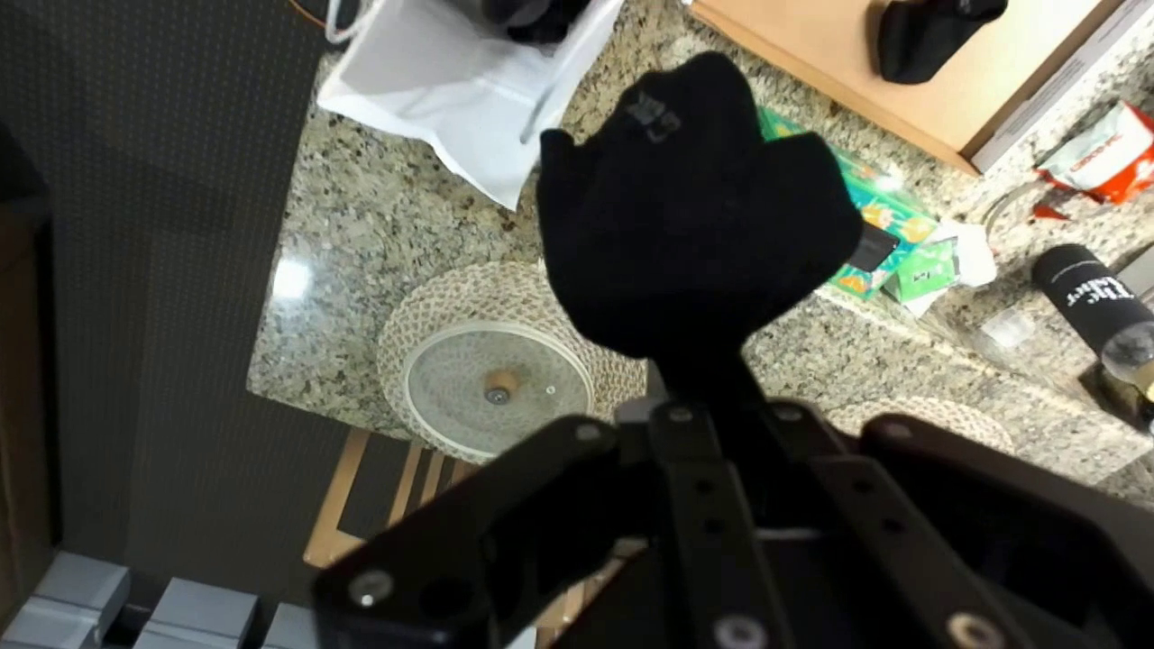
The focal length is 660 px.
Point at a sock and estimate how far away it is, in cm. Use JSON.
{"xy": [703, 219], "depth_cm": 13.8}
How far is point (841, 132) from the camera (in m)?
0.774
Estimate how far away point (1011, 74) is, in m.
0.722
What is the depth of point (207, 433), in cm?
236.9
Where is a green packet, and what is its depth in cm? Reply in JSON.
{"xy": [895, 213], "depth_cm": 73.5}
